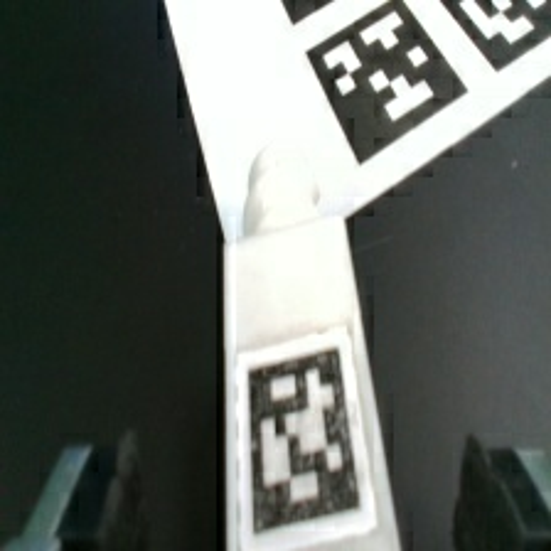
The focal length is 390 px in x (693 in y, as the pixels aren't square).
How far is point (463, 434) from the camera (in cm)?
10.2
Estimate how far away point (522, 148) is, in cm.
13.7
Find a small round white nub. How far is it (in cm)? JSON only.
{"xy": [284, 193], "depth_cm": 10.7}
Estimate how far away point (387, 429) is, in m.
0.105
